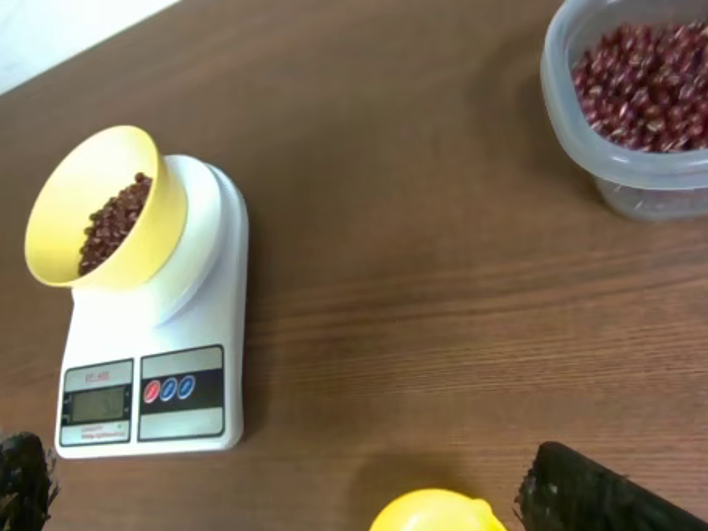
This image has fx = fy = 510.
(1) Need the left-right offset of the orange-yellow scoop near (437, 525) wrt the fingertips. I need it in inches.
Solution: 2.5 right
(2) Tell me the sideways offset of the bowl near (115, 154) relative to the end effector. I need it in inches.
Solution: 5.2 left
(3) How far ahead of the fingertips, along the gripper's axis, is the orange-yellow scoop near (437, 525) (inches)?
Solution: 3.3
(4) Lateral shift needed to align the end effector with the scale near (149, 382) (inches)?
Solution: 3.8 left
